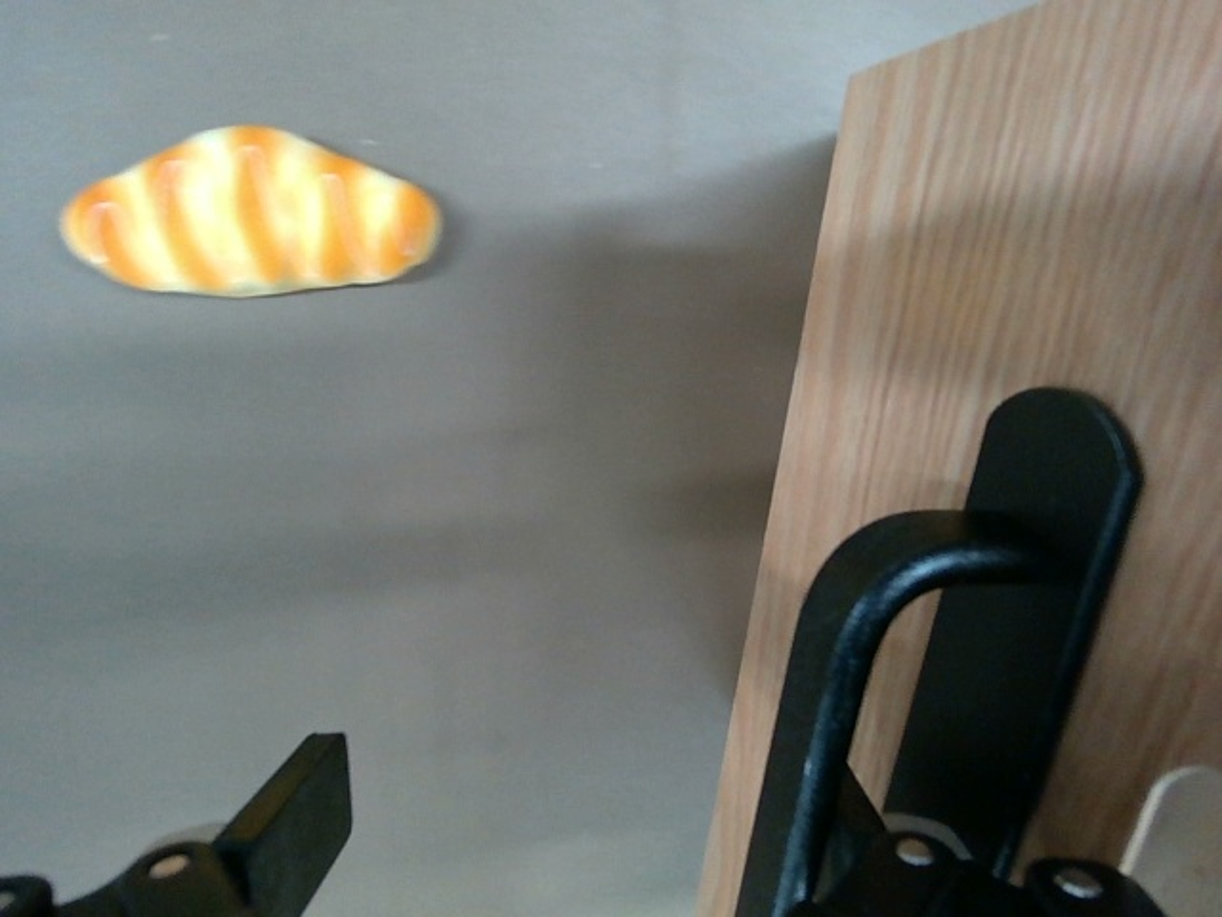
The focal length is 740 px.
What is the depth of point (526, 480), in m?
0.369
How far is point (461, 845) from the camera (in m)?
0.436
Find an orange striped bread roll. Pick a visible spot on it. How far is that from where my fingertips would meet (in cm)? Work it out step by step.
Where the fingertips would meet: at (561, 706), depth ≈ 16.3 cm
Orange striped bread roll: at (249, 213), depth ≈ 27.7 cm
Ahead = object depth - fingertip depth = 27.7 - 16.3 = 11.4 cm
Right of the fingertips ≈ -12.6 cm
Down from the fingertips ≈ -14.9 cm
Distance = sqrt(ahead^2 + right^2 + down^2) = sqrt(11.4^2 + (-12.6)^2 + (-14.9)^2) = 22.6 cm
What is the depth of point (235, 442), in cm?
33.8
